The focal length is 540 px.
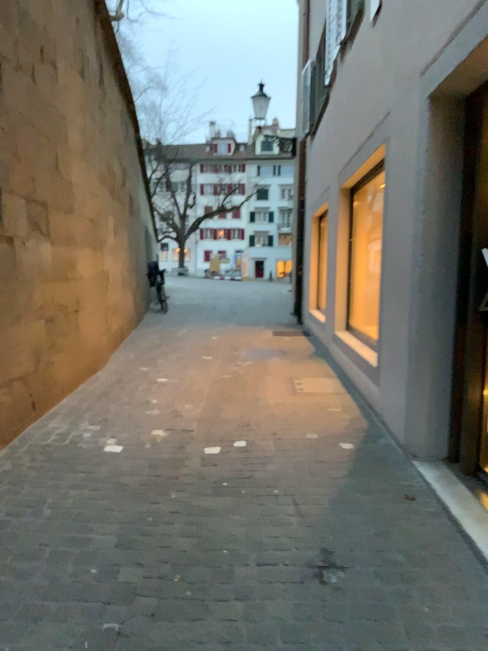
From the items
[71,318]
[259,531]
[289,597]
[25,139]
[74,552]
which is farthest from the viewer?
[71,318]

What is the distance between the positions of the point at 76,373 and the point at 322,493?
286 centimetres

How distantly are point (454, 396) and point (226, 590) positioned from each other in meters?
1.71

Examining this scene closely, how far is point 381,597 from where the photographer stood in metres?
1.95

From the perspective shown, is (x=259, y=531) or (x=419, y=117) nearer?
(x=259, y=531)

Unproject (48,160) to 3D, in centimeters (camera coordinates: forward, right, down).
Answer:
(432, -155, -126)

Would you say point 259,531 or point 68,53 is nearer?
point 259,531

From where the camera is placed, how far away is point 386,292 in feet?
11.1

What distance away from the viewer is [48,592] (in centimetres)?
200

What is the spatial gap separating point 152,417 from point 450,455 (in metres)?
2.15

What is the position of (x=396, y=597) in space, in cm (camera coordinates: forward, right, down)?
(195, 55, 100)

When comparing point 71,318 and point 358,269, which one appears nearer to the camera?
point 358,269

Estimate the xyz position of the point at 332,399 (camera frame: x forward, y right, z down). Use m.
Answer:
(4.59, 0.76, 0.68)

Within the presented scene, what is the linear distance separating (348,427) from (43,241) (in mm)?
2668

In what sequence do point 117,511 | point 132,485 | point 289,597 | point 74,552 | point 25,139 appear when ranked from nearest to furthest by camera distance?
point 289,597 → point 74,552 → point 117,511 → point 132,485 → point 25,139

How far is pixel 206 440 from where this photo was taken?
3.66m

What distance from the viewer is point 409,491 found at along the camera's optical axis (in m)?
2.81

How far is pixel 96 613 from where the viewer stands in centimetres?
190

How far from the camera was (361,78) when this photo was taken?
15.3ft

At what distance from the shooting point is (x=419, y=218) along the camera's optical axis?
125 inches

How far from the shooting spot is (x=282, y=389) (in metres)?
4.95

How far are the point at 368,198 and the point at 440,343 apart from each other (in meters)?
1.45

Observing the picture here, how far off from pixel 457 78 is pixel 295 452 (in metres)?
2.28
